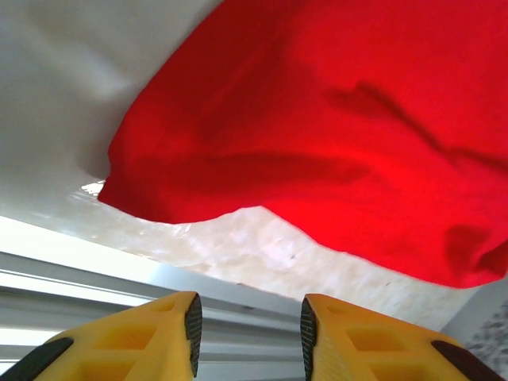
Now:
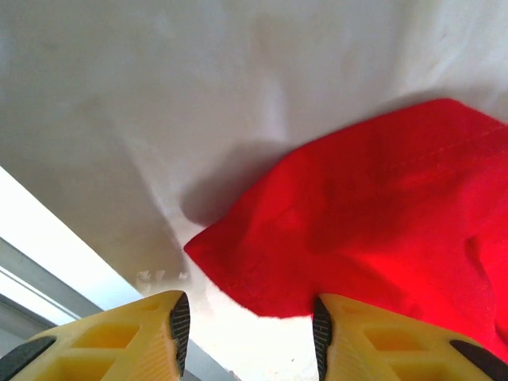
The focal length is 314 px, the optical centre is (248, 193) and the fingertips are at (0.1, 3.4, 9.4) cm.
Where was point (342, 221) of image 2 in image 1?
[214, 126]
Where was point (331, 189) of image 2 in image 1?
[192, 106]
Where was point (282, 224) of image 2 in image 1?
[166, 151]
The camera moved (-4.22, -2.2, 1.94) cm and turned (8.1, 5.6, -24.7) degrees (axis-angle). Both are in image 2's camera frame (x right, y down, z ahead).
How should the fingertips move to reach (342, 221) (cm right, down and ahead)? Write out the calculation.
Same point in image 1: (214, 126)
Lens distortion: small
With the camera's turn undone = (214, 126) rotated by (-8.1, -5.6, 24.7) degrees = (206, 155)
Disparity in x = 206 - 342 = -136 px
Pixels from centre = 206 - 248 = -42 px
Depth = (focal length * move right - pixels from centre * move ahead) / disparity = (314 * (-4.22) - (-42) * 1.94) / (-136) = (-1325.08 - (-81.48)) / (-136) = -1243.6 / (-136) = 9.1 cm
Right of the camera = (x - centre x) * depth / focal length = (342 - 248) * 9.1 / 314 = 2.7 cm
Down from the camera = (y - centre y) * depth / focal length = (221 - 193) * 9.1 / 314 = 0.8 cm
From the fingertips = (right, down, depth) - fingertips = (2.7, 0.8, 9.1) - (0.1, 3.4, 9.4) = (2.6, -2.6, -0.3) cm
Would the fingertips close on that exact spot? no
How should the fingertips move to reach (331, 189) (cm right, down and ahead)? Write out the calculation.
Same point in image 1: (192, 106)
Lens distortion: small
With the camera's turn undone = (192, 106) rotated by (-8.1, -5.6, 24.7) degrees = (195, 129)
Disparity in x = 195 - 331 = -136 px
Pixels from centre = 195 - 248 = -53 px
Depth = (focal length * move right - pixels from centre * move ahead) / disparity = (314 * (-4.22) - (-53) * 1.94) / (-136) = (-1325.08 - (-102.82)) / (-136) = -1222.26 / (-136) = 9.0 cm
Right of the camera = (x - centre x) * depth / focal length = (331 - 248) * 9.0 / 314 = 2.4 cm
Down from the camera = (y - centre y) * depth / focal length = (189 - 193) * 9.0 / 314 = -0.1 cm
From the fingertips = (right, down, depth) - fingertips = (2.4, -0.1, 9.0) - (0.1, 3.4, 9.4) = (2.3, -3.5, -0.4) cm
Would the fingertips close on that exact spot? no
